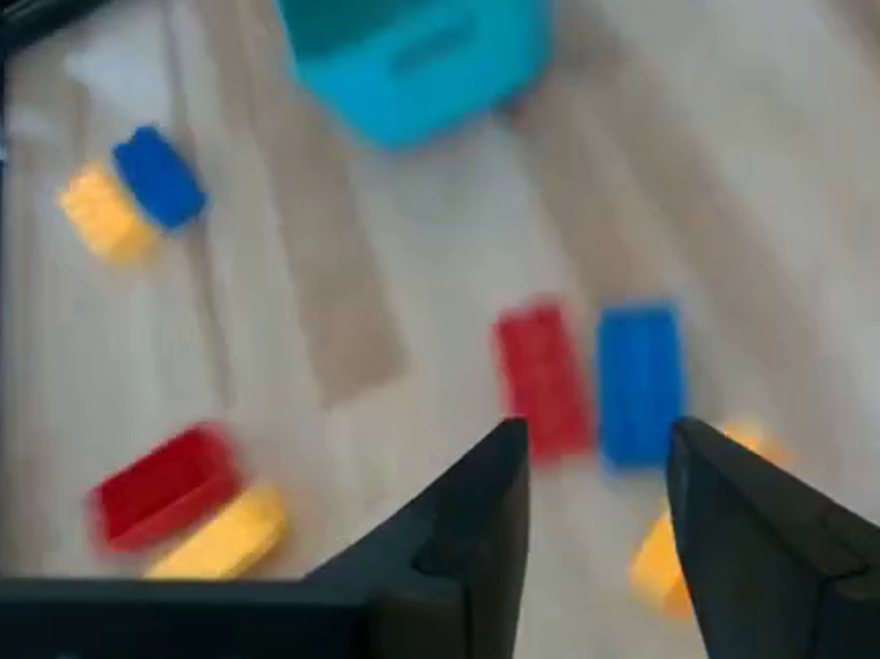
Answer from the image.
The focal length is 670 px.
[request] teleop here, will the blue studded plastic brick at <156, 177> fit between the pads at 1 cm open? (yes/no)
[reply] No
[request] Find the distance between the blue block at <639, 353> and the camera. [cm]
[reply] Maybe 27.1 cm.
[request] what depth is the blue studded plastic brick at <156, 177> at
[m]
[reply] The camera is 0.379 m from the blue studded plastic brick at <156, 177>.
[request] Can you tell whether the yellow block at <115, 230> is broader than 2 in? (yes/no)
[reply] No
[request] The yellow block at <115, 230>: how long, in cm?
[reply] About 5.9 cm.
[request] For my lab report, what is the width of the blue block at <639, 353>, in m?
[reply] 0.033 m
